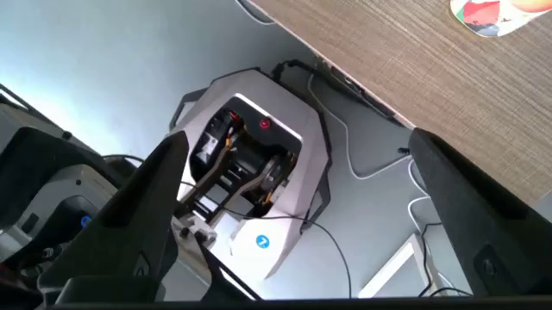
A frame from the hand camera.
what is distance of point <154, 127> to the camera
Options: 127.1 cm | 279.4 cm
127.1 cm

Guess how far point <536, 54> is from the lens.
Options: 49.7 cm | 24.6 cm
24.6 cm

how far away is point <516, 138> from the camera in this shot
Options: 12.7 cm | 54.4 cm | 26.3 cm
26.3 cm

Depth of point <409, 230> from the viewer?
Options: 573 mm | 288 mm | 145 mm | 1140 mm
1140 mm

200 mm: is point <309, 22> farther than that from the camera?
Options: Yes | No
Yes

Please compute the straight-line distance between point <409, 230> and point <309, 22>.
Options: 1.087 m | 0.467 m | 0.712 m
1.087 m

